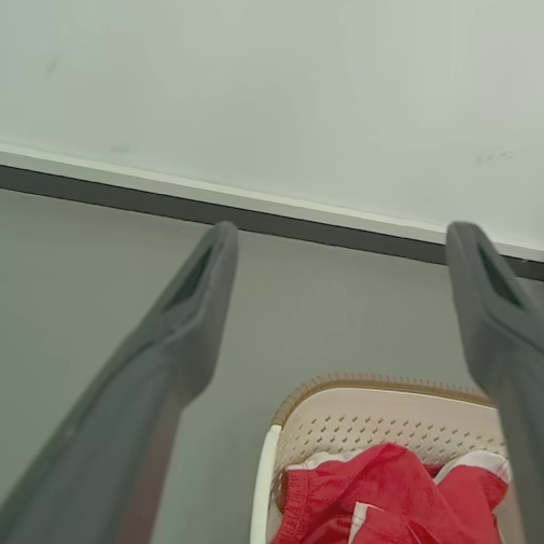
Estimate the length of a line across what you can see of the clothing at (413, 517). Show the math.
Actual size ~ 19.3 cm
Edges: (282, 517), (494, 517)
Size in the image = 494 - 282 = 212 px
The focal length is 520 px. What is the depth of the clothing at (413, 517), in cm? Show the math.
Distance from the camera = focal length * actual size / size in the image = 520 * 19.3 / 212 = 47.3 cm
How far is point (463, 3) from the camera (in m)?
0.598
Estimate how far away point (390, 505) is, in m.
0.465
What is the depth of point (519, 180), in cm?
76.2
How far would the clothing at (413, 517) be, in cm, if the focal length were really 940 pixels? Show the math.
Distance from the camera = focal length * actual size / size in the image = 940 * 19.3 / 212 = 85.6 cm
